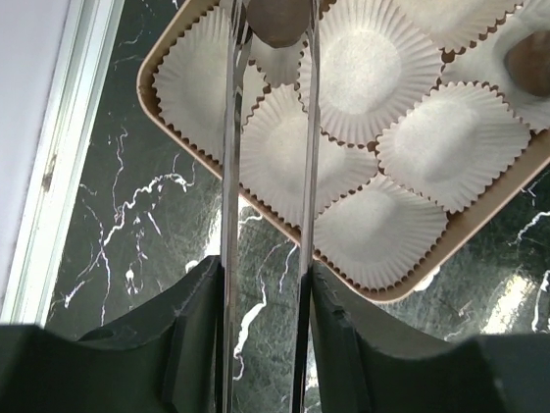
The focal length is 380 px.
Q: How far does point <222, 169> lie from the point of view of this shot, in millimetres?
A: 211 mm
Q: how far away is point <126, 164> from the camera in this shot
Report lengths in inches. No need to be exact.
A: 10 in
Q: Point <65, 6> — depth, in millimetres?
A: 247 mm
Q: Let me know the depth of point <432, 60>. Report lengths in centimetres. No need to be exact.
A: 20 cm
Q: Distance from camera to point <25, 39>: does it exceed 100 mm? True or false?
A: True
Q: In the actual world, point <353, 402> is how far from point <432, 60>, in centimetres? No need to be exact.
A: 19 cm
